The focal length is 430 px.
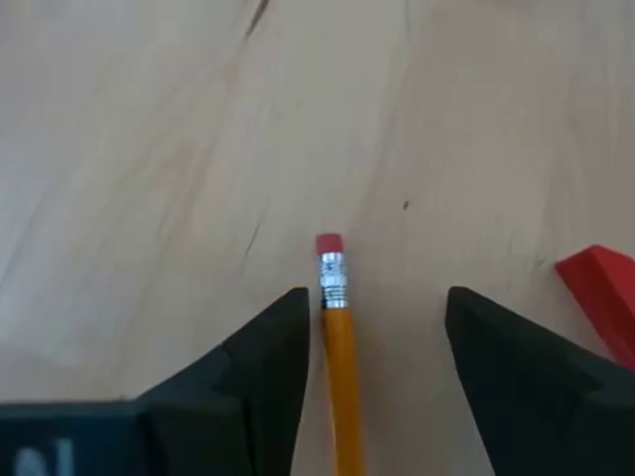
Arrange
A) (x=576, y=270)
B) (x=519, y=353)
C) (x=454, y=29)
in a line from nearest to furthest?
(x=519, y=353), (x=576, y=270), (x=454, y=29)

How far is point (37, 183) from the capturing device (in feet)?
0.451

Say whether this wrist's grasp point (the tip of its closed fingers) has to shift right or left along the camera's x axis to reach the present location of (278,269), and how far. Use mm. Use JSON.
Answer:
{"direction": "left", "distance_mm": 28}

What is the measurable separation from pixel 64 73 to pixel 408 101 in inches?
4.46

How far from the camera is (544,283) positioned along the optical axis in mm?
106

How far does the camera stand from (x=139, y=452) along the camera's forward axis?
37 mm

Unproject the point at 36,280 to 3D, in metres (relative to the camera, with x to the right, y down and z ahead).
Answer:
(-0.081, 0.012, 0.129)

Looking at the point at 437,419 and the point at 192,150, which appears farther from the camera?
the point at 192,150

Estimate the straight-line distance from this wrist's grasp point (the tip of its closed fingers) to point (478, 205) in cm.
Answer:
3.7

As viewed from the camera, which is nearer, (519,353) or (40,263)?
(519,353)

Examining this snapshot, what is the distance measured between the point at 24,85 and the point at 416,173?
132mm

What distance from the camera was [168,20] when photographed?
0.475 ft

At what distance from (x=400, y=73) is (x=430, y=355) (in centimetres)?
8.1

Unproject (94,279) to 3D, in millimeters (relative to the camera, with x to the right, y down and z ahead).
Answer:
(-63, 12, 126)

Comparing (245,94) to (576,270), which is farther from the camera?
(245,94)

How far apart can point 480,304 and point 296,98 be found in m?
0.080

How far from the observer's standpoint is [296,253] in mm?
118

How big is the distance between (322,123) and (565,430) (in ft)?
0.319

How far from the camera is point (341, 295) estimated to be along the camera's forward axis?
108 mm

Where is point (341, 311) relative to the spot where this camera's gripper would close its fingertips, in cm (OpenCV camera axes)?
(-1.2, 0.0, -0.2)

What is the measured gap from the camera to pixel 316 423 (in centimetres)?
10.6

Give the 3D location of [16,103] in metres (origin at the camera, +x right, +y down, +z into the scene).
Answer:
(-0.098, -0.044, 0.146)

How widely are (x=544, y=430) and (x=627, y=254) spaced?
6.4cm

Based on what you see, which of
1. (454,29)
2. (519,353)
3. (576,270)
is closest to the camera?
(519,353)

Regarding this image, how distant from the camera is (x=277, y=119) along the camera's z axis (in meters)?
0.129

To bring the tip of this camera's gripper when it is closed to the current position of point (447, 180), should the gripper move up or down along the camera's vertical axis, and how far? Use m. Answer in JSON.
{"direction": "up", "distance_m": 0.034}

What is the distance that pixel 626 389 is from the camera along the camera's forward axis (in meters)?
0.058
